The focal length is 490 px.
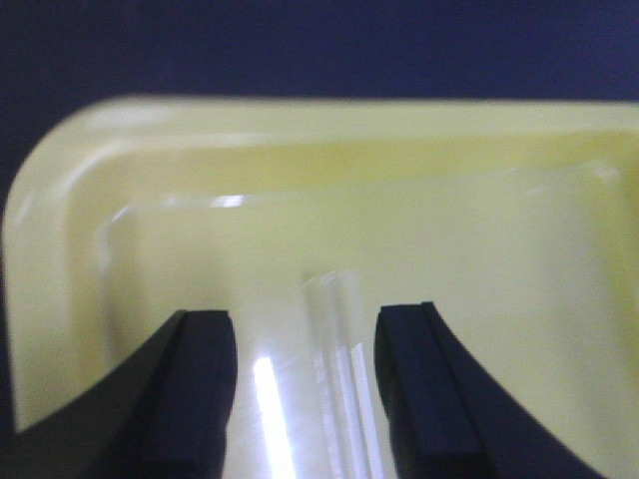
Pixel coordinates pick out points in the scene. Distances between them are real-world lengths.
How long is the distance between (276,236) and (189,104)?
6.6cm

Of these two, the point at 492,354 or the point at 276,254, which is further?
the point at 492,354

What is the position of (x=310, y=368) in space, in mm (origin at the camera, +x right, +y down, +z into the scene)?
(0, 61, 201)

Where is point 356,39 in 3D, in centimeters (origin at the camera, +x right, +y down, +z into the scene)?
(2.3, -9.0, 24.8)

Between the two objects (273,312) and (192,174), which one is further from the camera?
(273,312)

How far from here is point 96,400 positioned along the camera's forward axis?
75 mm

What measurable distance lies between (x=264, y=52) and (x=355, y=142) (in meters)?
0.07

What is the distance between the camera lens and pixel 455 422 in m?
0.07

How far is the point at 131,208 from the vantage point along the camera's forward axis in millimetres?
176

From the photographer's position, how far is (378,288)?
0.730 feet

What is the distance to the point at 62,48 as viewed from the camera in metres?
0.18

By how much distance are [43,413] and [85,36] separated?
135 millimetres

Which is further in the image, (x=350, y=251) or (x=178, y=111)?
(x=350, y=251)

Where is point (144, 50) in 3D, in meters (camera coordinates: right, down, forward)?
(-0.066, -0.068, 0.198)

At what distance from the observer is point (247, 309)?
0.20 m

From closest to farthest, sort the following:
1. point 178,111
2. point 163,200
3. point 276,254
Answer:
point 178,111
point 163,200
point 276,254

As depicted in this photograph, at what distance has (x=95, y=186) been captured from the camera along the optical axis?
15.5 centimetres

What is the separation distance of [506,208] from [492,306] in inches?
2.15

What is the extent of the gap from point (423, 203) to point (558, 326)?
0.334 feet

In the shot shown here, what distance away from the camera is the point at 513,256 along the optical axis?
0.26 m

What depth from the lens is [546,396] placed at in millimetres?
250

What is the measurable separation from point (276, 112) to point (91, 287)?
0.09 metres

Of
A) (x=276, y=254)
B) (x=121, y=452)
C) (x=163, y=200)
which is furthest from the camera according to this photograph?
(x=276, y=254)
